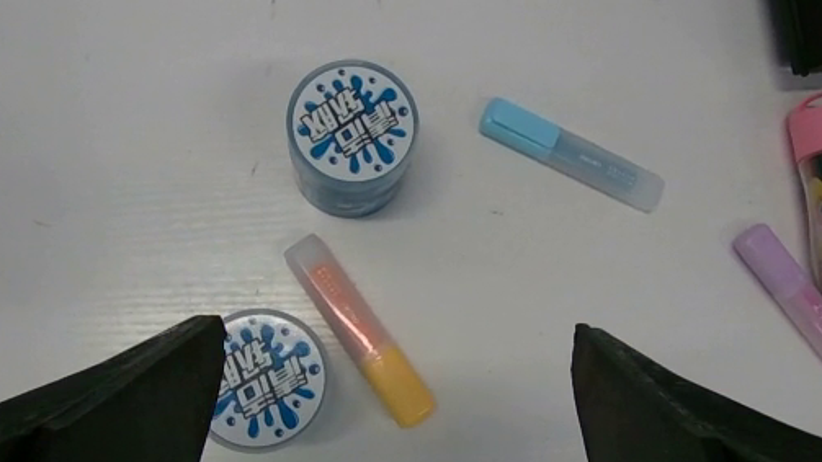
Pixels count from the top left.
Moving straight along its axis, the tool tip reaches the level of the orange marker located at (404, 392) after 82 millimetres.
Moving straight along its axis, the tool tip reaches the level of the pink-capped glue stick located at (755, 245) after 172 millimetres.
Moving straight along its axis, the tool tip reaches the level of the blue marker located at (512, 126) after 218 millimetres.
Laterally, the blue marker located at (512, 126) lies away from the gripper tips by 58 millimetres to the right.
For the fingers to line up with the pink-capped glue stick located at (755, 245), the hand should shift 207 millimetres to the right.
